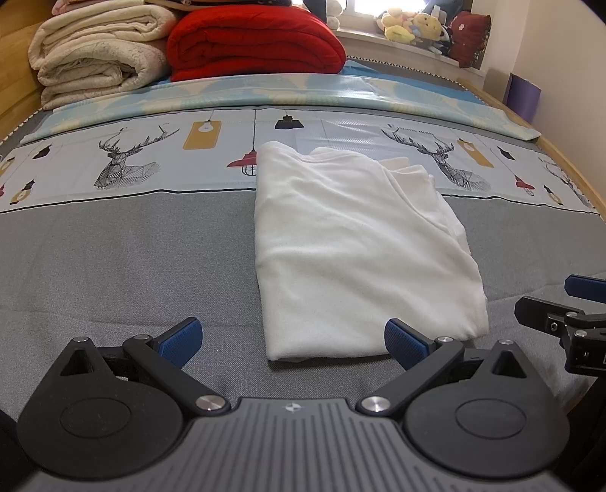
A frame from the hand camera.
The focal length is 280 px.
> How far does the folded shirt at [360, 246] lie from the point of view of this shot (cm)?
26.4 centimeters
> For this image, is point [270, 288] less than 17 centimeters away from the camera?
No
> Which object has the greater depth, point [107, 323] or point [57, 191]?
Point [57, 191]
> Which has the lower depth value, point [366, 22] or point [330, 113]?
Point [330, 113]
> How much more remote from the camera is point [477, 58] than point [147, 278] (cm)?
74.5 centimeters
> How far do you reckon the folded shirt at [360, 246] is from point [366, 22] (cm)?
194.8 centimeters
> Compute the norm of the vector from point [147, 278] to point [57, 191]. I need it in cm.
32.1 centimeters
